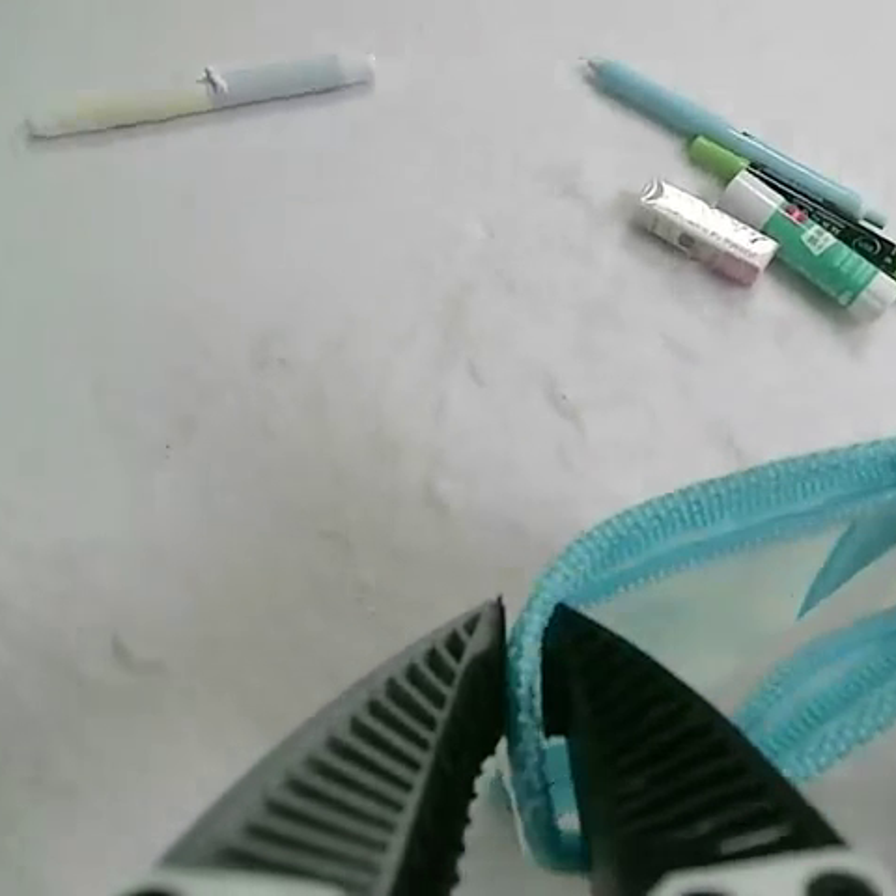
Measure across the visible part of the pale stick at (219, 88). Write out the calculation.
True size ≈ 13.8 cm
Edge pixels: (27, 124), (371, 61)
Size in pixels = √((371 − 27)² + (124 − 61)²) = 350 px
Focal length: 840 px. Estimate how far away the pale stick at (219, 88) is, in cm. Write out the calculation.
Depth = focal length × true size / size in pixels = 840 × 13.8 / 350 = 33.1 cm
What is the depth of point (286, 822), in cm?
8.6
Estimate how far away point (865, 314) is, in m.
0.33
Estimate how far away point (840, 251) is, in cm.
32.6
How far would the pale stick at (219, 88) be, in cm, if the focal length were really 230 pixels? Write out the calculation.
Depth = focal length × true size / size in pixels = 230 × 13.8 / 350 = 9.1 cm
